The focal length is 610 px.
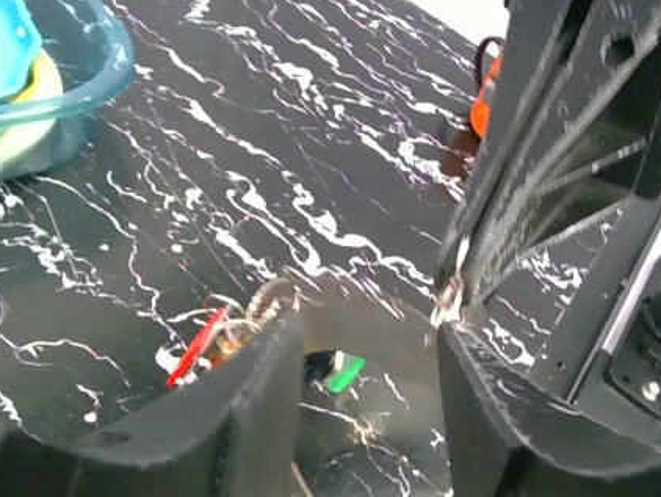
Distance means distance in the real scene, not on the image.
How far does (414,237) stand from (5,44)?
1.149 ft

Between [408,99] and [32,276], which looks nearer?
[32,276]

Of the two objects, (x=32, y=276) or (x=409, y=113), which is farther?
(x=409, y=113)

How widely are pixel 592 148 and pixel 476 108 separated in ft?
1.547

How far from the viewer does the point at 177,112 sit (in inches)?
21.52

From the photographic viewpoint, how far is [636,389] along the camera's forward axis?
46.8 cm

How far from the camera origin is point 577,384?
47.8 cm

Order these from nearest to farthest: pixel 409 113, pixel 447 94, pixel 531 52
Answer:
1. pixel 531 52
2. pixel 409 113
3. pixel 447 94

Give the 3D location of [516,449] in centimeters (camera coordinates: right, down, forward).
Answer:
(2.2, 2.4, 7.1)

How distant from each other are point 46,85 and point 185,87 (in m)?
0.124

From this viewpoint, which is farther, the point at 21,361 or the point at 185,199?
the point at 185,199

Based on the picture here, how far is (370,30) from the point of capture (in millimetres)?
718

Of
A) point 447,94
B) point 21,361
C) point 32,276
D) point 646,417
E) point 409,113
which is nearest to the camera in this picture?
point 21,361

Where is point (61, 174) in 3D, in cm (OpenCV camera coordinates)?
(-19.9, -5.5, 47.1)

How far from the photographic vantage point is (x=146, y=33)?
60.4cm

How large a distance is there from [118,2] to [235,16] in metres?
0.117

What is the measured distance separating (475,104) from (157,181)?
34.2 cm

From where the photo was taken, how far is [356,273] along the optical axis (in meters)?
0.482

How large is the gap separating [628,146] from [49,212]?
392mm

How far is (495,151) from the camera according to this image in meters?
0.172

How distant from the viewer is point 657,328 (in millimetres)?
506

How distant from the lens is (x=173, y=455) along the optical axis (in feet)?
0.212

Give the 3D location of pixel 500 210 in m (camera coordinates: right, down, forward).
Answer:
(0.048, -0.011, 0.169)
